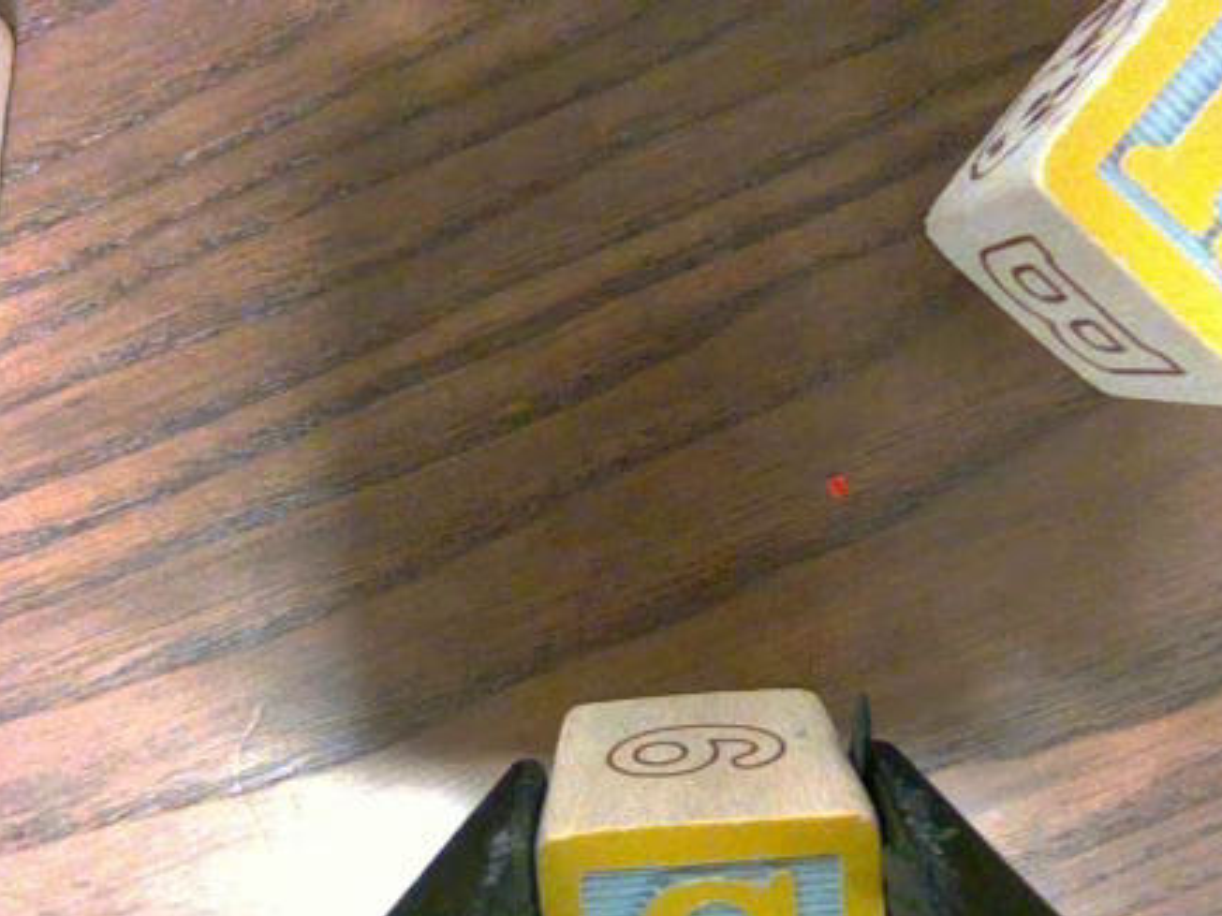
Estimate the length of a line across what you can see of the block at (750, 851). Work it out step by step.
Physical size ~ 3.0 cm
Edge pixels: (540, 851), (877, 851)
Apparent size = 877 - 540 = 337 px
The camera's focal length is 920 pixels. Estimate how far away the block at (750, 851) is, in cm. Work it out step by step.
Distance from the camera = focal length * physical size / apparent size = 920 * 3.0 / 337 = 8.2 cm
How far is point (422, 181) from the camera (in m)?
0.097
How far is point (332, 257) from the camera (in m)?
0.097
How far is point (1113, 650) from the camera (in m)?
0.107
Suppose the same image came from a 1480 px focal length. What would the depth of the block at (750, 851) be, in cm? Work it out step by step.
Distance from the camera = focal length * physical size / apparent size = 1480 * 3.0 / 337 = 13.2 cm
